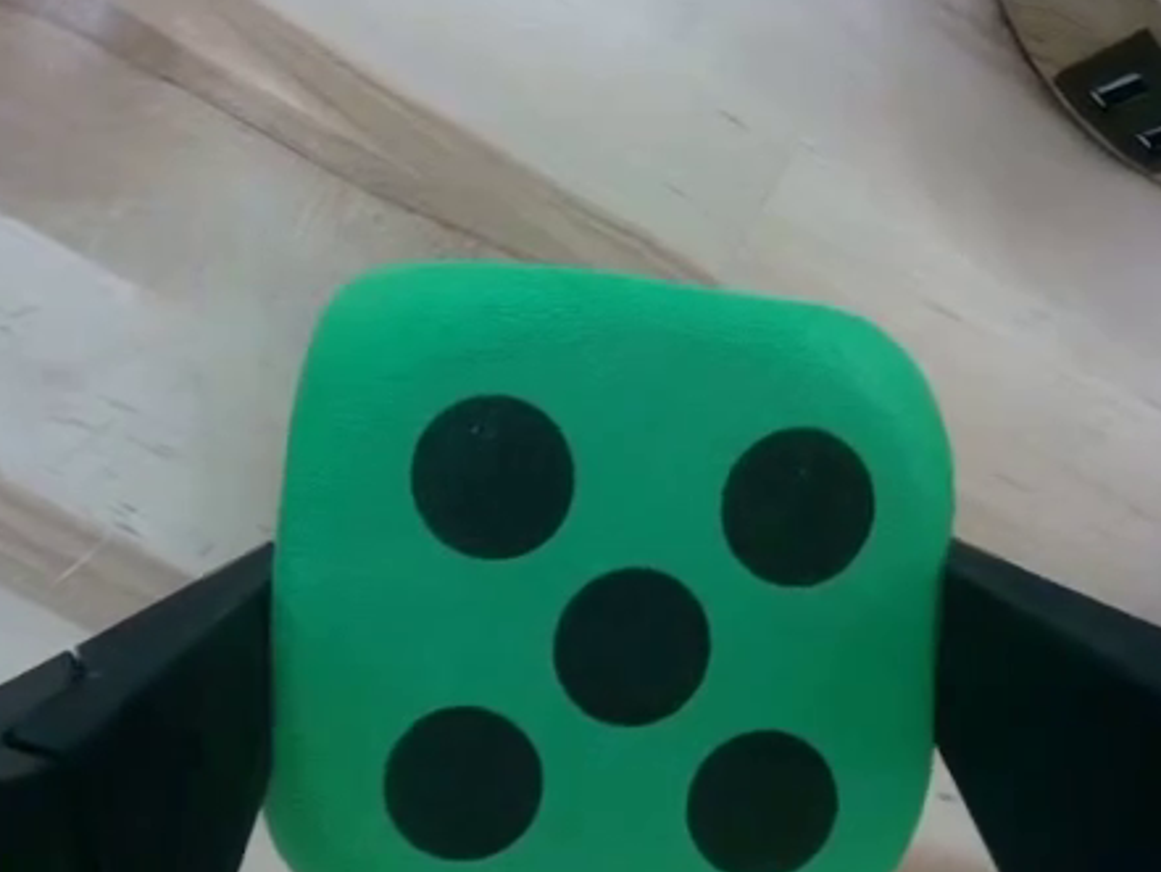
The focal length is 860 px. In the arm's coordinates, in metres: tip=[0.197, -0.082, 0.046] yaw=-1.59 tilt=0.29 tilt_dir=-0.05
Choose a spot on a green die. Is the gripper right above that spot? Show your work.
Green die: at (617, 630)
Where the gripper would land: (618, 584)
Gap right in the image: about -0.002 m
Gap up in the image: about 0.000 m
Image right, in the arm's axes = (cos(yaw), sin(yaw)) = (cos(-1.59), sin(-1.59)) = (-0.019, -1.000)
Image up, in the arm's axes = (-sin(yaw), cos(yaw)) = (1.000, -0.019)
Move = gap right * image right + gap up * image up = -0.002 * (-0.019, -1.000) + 0.000 * (1.000, -0.019) = (0.000, 0.002) m
Goal = tip + move = (0.197, -0.082) + (0.000, 0.002) = (0.197, -0.080) m
Length of the move = sqrt(0.000^2 + 0.002^2) = 0.002 m
Lined up (within 0.02 m)? 0.002 < 0.02, so yes
